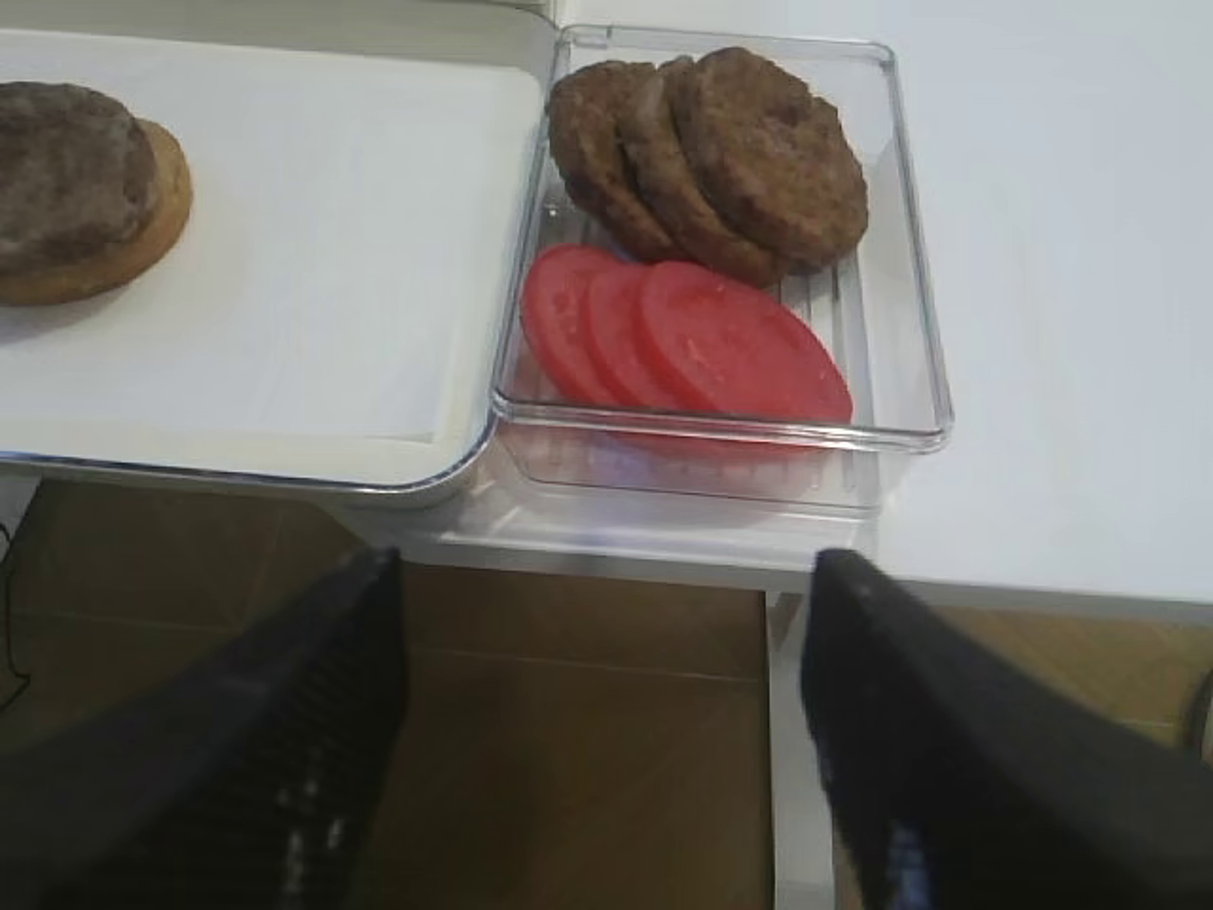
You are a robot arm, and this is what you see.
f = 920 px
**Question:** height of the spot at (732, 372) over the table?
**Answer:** 33 mm

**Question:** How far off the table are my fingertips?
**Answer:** 149 mm

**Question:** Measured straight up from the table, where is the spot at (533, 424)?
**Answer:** 43 mm

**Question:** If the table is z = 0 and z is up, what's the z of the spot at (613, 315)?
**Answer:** 42 mm

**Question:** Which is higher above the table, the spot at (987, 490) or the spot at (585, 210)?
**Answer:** The spot at (585, 210)

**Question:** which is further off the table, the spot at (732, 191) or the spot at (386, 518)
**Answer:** The spot at (732, 191)

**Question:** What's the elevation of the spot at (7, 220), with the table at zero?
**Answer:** 33 mm

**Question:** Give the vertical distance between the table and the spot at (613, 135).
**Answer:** 50 mm

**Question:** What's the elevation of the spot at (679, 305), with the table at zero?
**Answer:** 36 mm

